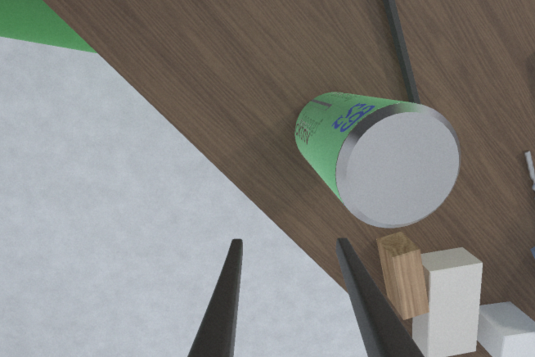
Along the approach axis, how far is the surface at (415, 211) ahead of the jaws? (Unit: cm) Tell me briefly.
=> 3.0 centimetres along the approach axis.
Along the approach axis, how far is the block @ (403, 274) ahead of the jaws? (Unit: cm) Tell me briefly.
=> 10.6 centimetres along the approach axis.
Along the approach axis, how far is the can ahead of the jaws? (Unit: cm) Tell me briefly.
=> 3.2 centimetres along the approach axis.
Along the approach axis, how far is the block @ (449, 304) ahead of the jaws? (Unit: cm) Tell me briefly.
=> 11.1 centimetres along the approach axis.
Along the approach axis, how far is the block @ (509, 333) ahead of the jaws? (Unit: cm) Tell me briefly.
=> 10.1 centimetres along the approach axis.
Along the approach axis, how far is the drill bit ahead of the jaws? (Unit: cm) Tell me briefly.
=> 15.8 centimetres along the approach axis.
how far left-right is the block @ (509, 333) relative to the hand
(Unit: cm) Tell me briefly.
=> Something like 22.5 centimetres right.
